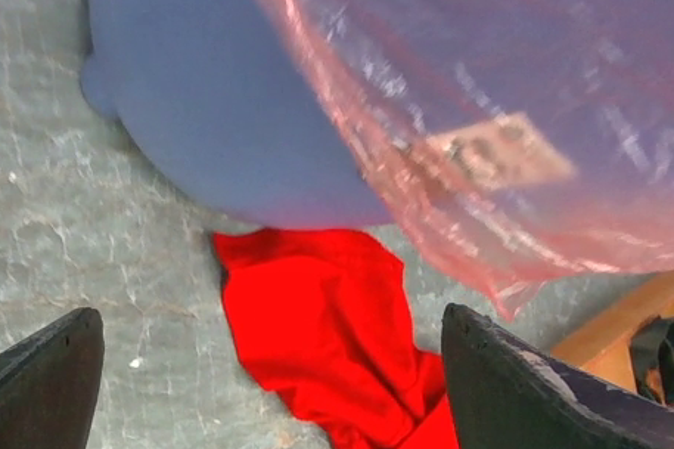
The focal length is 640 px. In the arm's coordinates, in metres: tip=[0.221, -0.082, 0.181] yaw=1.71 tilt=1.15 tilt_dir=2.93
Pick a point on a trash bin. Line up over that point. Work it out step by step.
Trash bin: pixel (232, 107)
Where the gripper would land: (29, 331)
Gap right in the image ~ 0.034 m
Gap up in the image ~ 0.080 m
Image right, in the arm's axes = (cos(yaw), sin(yaw)) = (cos(1.71), sin(1.71)) = (-0.139, 0.990)
Image up, in the arm's axes = (-sin(yaw), cos(yaw)) = (-0.990, -0.139)
Move = gap right * image right + gap up * image up = 0.034 * (-0.139, 0.990) + 0.080 * (-0.990, -0.139) = (-0.084, 0.023) m
Goal = tip + move = (0.221, -0.082) + (-0.084, 0.023) = (0.137, -0.059) m
Length of the move = sqrt((-0.084)**2 + 0.023**2) = 0.087 m
Lined up to begin with (within 0.02 m)? 0.087 >= 0.02, so no
